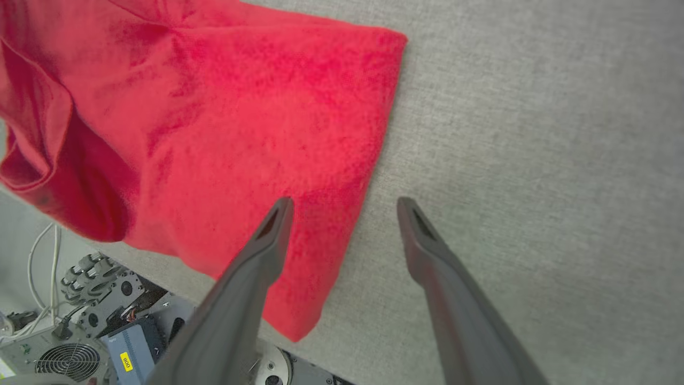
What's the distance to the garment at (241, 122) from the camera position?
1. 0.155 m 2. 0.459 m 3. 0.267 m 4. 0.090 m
1
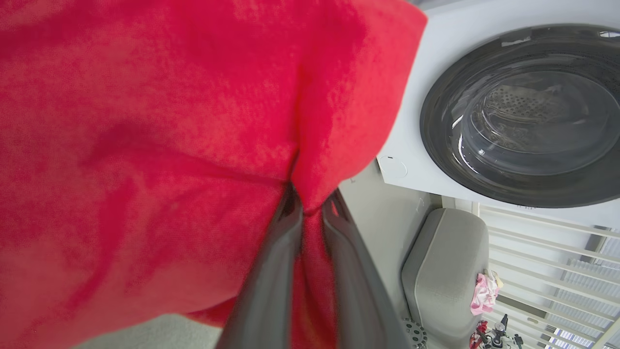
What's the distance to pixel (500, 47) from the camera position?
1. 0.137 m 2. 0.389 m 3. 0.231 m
2
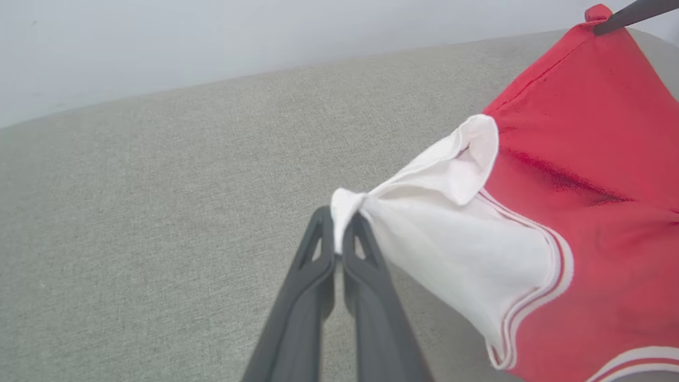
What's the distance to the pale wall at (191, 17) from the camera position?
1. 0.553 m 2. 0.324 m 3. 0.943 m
1
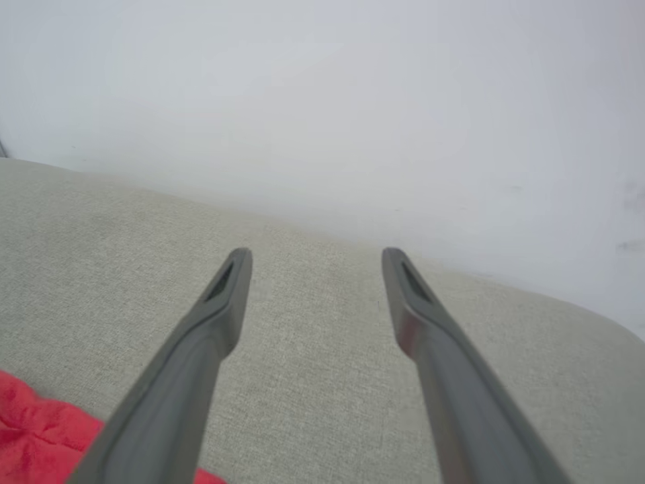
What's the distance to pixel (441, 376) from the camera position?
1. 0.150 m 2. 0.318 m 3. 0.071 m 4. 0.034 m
3
